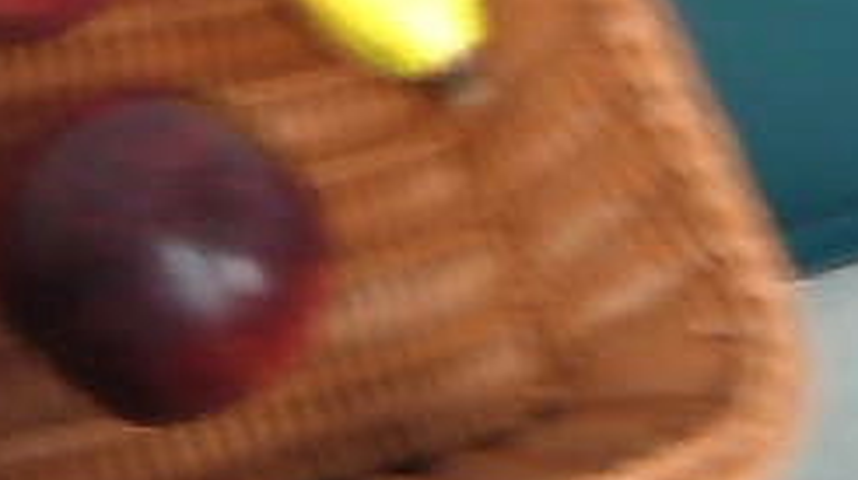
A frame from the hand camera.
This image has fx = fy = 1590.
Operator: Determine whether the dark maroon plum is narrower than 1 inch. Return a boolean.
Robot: false
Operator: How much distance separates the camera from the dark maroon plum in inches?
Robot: Close to 10.7 inches.
